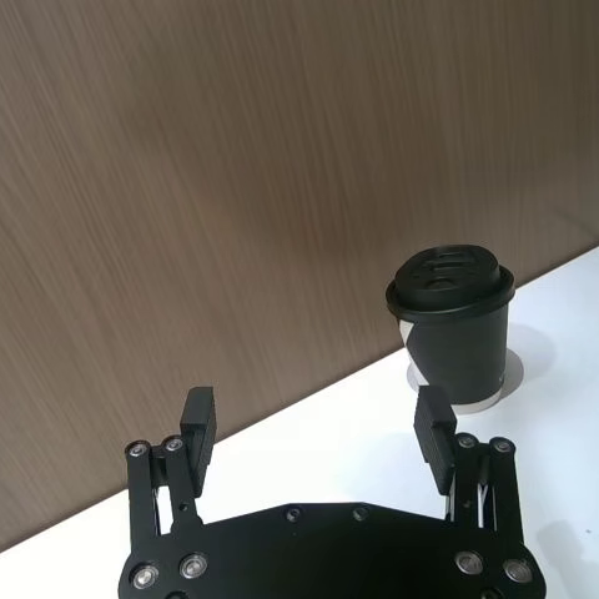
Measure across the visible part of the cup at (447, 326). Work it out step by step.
True size ≈ 7.5 cm
Edge pixels: (399, 321), (505, 334)
Size in pixels = √((505 − 399)² + (334 − 321)²) = 107 px
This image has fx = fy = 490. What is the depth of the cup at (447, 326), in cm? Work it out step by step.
Distance from the camera = focal length × true size ÷ size in pixels = 490 × 7.5 ÷ 107 = 34.3 cm
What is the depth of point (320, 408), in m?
0.426
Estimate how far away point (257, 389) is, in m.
0.423
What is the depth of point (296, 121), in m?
0.369
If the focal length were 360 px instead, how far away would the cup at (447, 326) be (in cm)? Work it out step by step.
Distance from the camera = focal length × true size ÷ size in pixels = 360 × 7.5 ÷ 107 = 25.2 cm
